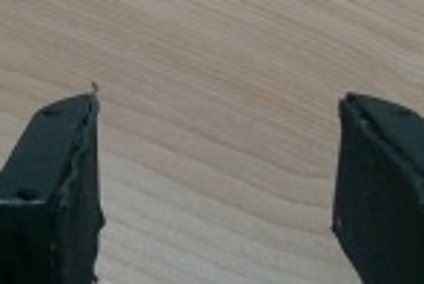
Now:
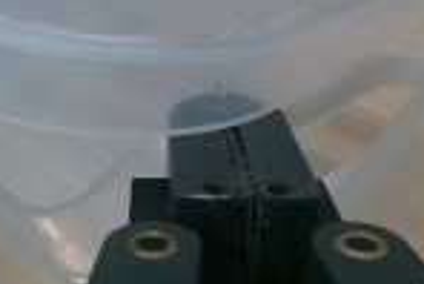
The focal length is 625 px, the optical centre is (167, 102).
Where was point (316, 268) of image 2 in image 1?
on the gripper
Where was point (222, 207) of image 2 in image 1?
on the gripper
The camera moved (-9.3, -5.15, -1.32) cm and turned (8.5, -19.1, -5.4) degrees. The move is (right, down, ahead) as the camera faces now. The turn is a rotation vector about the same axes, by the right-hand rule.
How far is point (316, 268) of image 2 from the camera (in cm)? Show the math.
Same point in image 1: it moves with the camera, so can't triangulate
Depth ≈ 7.3 cm
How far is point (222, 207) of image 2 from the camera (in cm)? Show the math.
Same point in image 1: it moves with the camera, so can't triangulate
Depth ≈ 8.4 cm
